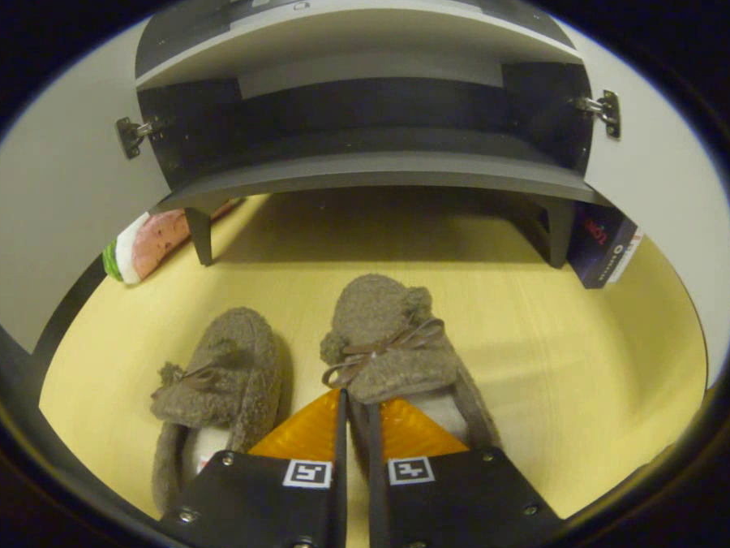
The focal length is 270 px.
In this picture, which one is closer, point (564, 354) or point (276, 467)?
point (276, 467)

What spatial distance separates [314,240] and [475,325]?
0.762ft

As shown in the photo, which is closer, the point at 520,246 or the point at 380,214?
the point at 520,246

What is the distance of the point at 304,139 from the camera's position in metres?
0.36

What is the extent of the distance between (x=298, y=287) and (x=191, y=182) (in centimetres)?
21.3

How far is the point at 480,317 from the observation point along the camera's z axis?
226 mm

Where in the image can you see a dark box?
(603, 242)

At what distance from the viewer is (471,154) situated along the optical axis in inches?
9.19

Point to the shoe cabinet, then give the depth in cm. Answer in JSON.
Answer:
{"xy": [367, 177], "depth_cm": 20.0}

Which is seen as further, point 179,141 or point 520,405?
point 179,141

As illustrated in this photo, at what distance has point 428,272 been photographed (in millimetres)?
277

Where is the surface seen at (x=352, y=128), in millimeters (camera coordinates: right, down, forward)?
(-19, -297, 400)

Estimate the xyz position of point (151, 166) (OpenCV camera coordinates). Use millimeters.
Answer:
(-235, -142, 191)

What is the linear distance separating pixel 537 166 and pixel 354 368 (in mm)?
285

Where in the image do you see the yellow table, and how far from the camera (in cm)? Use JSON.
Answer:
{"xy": [562, 376], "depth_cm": 16.4}

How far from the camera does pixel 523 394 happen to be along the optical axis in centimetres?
16.1

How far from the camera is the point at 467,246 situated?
0.31 meters

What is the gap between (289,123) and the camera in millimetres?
432

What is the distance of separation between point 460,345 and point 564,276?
185 millimetres

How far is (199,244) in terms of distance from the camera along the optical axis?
0.29 m
